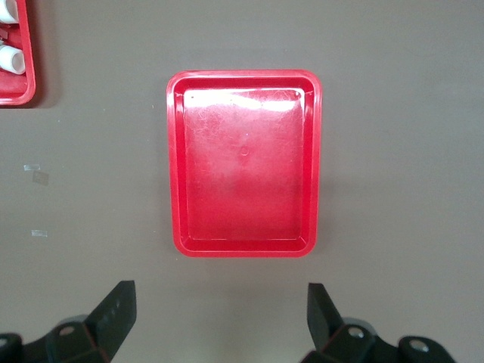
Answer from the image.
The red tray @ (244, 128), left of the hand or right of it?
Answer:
right
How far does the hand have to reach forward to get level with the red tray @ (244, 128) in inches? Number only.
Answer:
15.1
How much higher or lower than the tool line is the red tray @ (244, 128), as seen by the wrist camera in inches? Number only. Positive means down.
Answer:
-4.5
